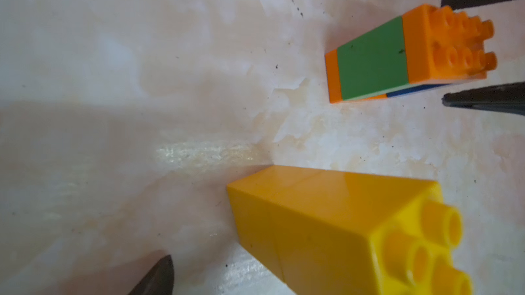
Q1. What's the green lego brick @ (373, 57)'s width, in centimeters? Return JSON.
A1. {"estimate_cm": 3.8}

